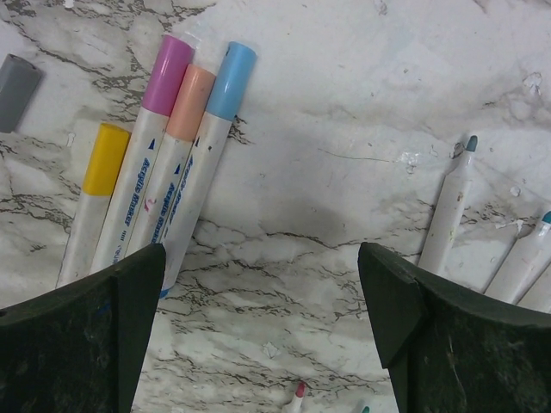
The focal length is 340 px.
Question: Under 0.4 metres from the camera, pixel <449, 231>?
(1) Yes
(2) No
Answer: 1

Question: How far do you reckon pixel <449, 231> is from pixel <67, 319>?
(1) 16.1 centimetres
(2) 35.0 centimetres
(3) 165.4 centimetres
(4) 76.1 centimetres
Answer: 1

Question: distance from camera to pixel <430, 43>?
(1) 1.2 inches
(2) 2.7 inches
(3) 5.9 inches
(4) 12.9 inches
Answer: 3

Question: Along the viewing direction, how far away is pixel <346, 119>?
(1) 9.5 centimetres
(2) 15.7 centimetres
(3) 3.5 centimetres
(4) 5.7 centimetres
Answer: 2

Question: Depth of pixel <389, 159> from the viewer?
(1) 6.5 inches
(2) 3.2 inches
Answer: 1

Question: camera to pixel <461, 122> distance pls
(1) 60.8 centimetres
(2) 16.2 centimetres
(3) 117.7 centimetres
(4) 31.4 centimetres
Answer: 2

